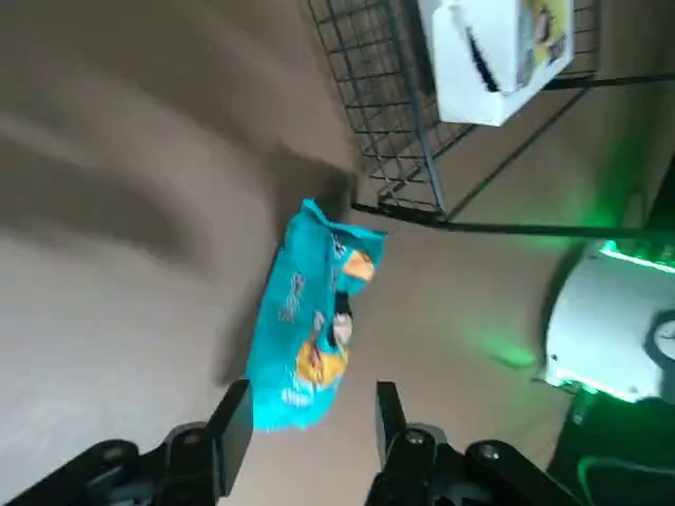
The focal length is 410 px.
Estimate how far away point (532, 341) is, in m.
0.458
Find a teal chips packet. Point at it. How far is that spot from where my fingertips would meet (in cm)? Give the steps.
Where the fingertips would meet: pixel (316, 397), depth: about 15.6 cm
Teal chips packet: pixel (310, 316), depth: about 19.6 cm
Forward = object depth - fingertip depth = 19.6 - 15.6 = 4.0 cm
Right of the fingertips: about -0.5 cm
Down from the fingertips: about -2.5 cm
Distance = sqrt(forward^2 + right^2 + down^2) = sqrt(4.0^2 + (-0.5)^2 + (-2.5)^2) = 4.7 cm
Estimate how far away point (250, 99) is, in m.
0.184
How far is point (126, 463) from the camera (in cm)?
9.9
